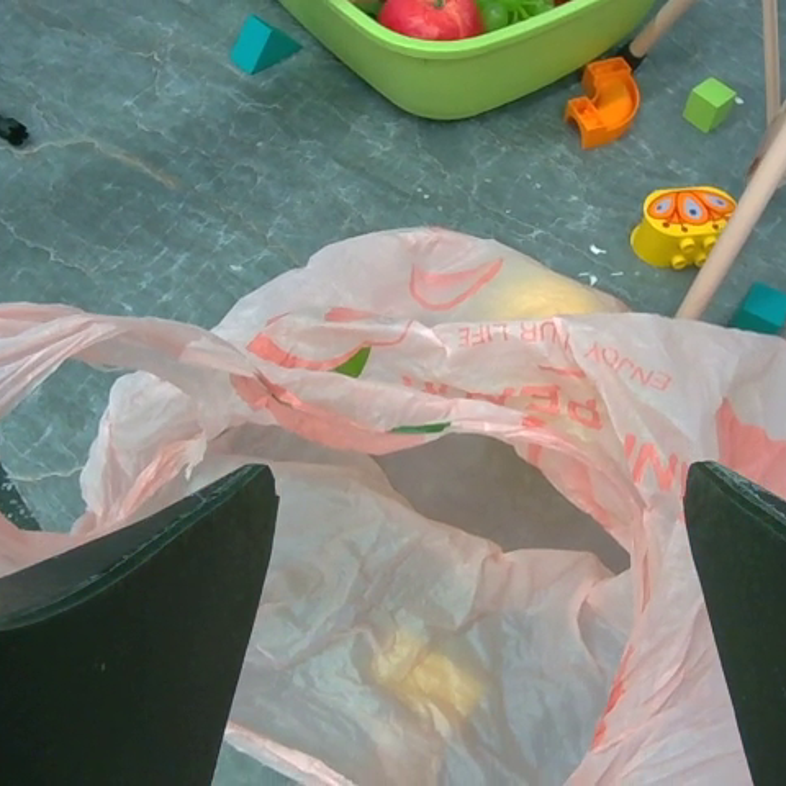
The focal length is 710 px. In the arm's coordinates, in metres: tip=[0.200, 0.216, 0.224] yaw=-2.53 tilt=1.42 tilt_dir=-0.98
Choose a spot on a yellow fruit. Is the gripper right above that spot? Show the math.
Yellow fruit: at (467, 678)
Where the gripper would land: (444, 650)
Offset right in the image ≈ 0.011 m
Offset up in the image ≈ -0.011 m
Image right, in the arm's axes = (cos(yaw), sin(yaw)) = (cos(-2.53), sin(-2.53)) = (-0.819, -0.574)
Image up, in the arm's axes = (-sin(yaw), cos(yaw)) = (0.574, -0.819)
Move = offset right × image right + offset up × image up = 0.011 × (-0.819, -0.574) + (-0.011) × (0.574, -0.819) = (-0.015, 0.003) m
Goal = tip + move = (0.200, 0.216) + (-0.015, 0.003) = (0.185, 0.219) m
Length of the move = √((-0.015)² + 0.003²) = 0.015 m
Lined up (within 0.02 m)? 0.015 < 0.02, so yes
